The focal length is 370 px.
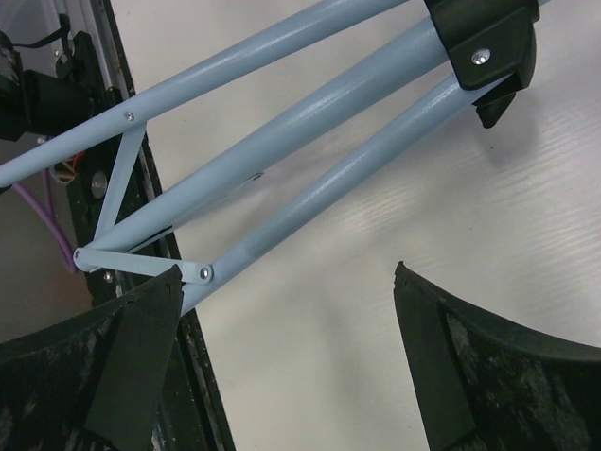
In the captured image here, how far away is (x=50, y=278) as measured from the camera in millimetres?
469

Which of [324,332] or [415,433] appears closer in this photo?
[415,433]

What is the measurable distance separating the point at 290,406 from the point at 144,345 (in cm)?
19.5

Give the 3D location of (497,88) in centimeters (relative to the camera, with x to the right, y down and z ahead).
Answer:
(7.2, -5.0, 13.4)

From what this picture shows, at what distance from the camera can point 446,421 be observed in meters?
0.096

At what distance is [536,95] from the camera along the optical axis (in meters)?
0.194

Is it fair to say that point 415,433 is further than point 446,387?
Yes

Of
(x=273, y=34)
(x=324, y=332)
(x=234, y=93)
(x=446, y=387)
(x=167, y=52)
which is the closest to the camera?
(x=446, y=387)

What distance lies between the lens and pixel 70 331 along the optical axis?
8.6 cm

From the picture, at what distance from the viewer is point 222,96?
317mm

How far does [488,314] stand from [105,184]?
402 millimetres

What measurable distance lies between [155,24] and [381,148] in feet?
1.084

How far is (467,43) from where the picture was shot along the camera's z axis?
0.131m

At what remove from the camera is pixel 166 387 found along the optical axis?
353 millimetres

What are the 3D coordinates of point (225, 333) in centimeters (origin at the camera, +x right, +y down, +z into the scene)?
(-6.3, 9.0, 31.1)

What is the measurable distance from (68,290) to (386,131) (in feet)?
1.468

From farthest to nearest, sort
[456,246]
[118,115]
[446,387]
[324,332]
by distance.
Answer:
[324,332] → [456,246] → [118,115] → [446,387]

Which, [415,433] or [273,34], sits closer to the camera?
[273,34]

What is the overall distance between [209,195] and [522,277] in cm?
17.4

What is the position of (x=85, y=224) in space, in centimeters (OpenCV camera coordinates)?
(-24.4, -0.1, 42.0)

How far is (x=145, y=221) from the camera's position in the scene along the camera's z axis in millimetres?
233

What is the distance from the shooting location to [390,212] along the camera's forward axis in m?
0.237

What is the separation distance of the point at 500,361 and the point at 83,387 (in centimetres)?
8.7
